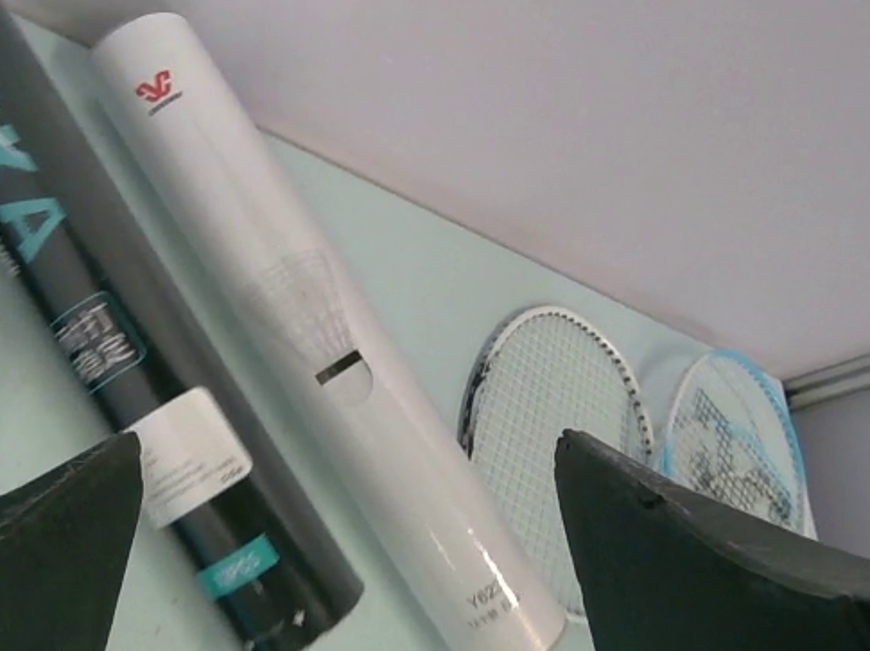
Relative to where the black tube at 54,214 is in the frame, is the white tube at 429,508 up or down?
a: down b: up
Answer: a
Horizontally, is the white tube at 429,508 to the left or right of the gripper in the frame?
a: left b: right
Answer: b
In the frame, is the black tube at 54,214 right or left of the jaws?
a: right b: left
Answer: b
